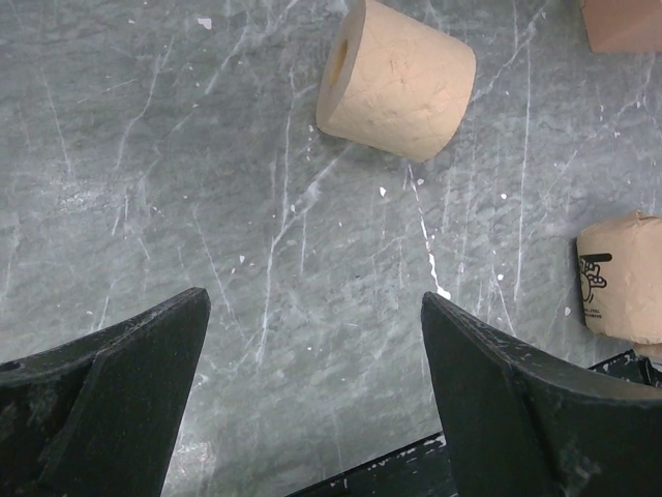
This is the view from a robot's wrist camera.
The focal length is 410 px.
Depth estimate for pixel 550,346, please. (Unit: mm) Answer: 467 mm
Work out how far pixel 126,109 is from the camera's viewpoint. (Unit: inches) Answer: 13.4 in
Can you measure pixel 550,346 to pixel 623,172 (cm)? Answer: 27.2 cm
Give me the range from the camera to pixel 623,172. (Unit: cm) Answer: 54.5 cm
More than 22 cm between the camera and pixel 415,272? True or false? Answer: True
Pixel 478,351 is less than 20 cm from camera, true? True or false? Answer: True
